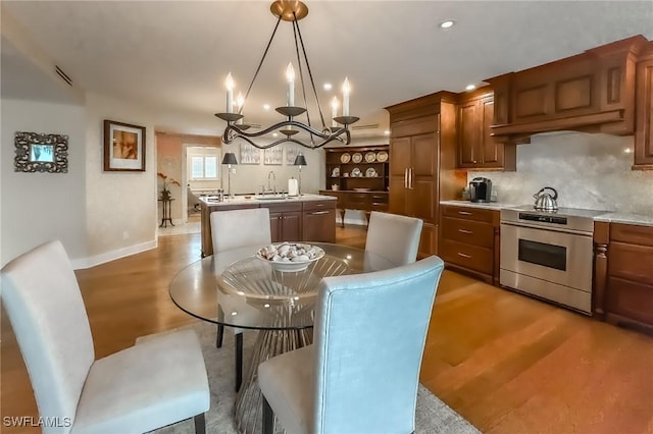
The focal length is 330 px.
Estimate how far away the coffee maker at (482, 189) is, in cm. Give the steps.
Edges: (480, 177), (480, 202)
Physical size ≈ 33.7 cm
Size in the image = 202 - 177 = 25 px
Depth = focal length * physical size / size in the image = 330 * 33.7 / 25 = 444.8 cm
